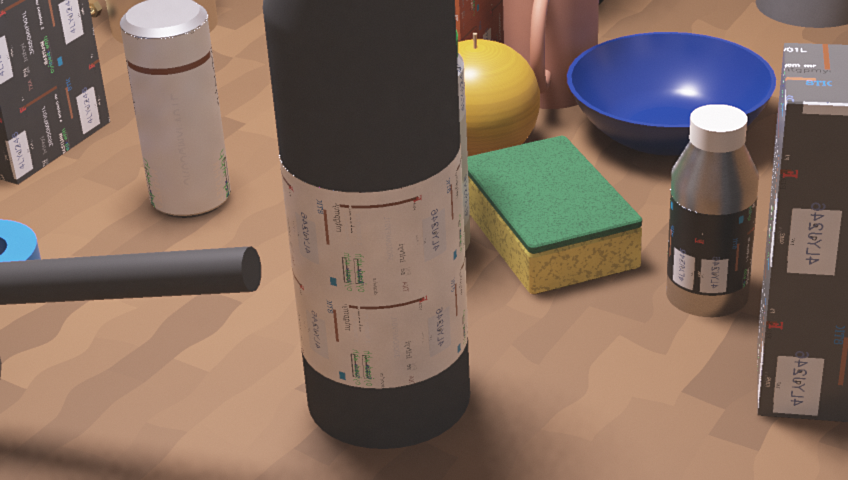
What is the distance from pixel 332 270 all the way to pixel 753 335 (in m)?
0.26

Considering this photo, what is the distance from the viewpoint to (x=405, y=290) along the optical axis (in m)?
0.74

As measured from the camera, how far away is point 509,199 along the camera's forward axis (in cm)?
92.6

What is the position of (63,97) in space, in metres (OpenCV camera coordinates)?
(-0.247, -0.098, 1.055)

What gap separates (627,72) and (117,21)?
405 mm

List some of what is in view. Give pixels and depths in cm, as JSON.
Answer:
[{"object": "can", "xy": [176, 106], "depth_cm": 94.4}, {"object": "sponge", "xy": [552, 214], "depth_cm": 90.9}]

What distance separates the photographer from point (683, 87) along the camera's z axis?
1.08 meters

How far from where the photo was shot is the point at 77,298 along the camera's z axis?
2.490 feet

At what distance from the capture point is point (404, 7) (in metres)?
0.67

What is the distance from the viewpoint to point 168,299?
91.6cm

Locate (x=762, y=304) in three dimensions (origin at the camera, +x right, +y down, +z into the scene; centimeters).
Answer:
(18.0, 3.4, 81.7)

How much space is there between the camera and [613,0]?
4.068ft

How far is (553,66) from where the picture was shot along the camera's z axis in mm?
1073

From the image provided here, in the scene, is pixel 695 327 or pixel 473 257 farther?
pixel 473 257

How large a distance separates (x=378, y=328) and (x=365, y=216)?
6.5cm

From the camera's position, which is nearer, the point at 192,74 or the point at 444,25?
the point at 444,25

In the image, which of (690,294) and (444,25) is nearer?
(444,25)

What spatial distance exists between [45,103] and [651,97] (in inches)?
16.49
